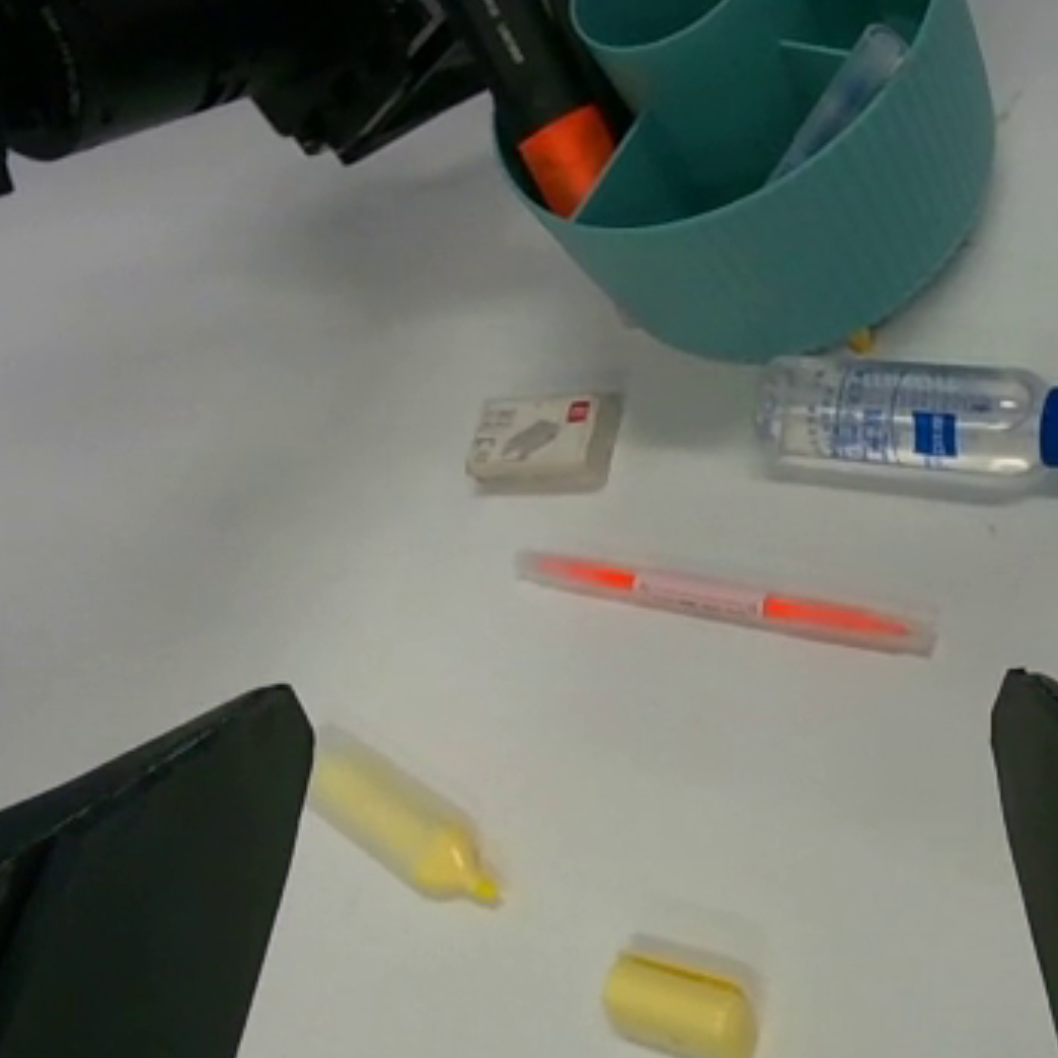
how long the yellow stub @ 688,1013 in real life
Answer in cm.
4.2 cm.

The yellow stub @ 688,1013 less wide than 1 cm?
No.

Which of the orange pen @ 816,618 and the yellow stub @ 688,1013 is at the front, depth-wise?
The yellow stub.

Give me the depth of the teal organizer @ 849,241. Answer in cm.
34.7 cm.

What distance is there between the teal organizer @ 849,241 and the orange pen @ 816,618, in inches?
4.4 in.

